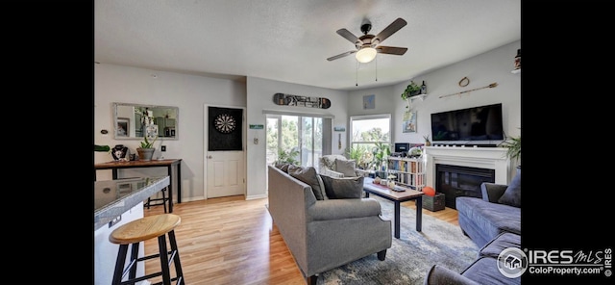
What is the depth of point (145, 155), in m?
3.354
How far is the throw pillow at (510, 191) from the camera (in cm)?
216.8
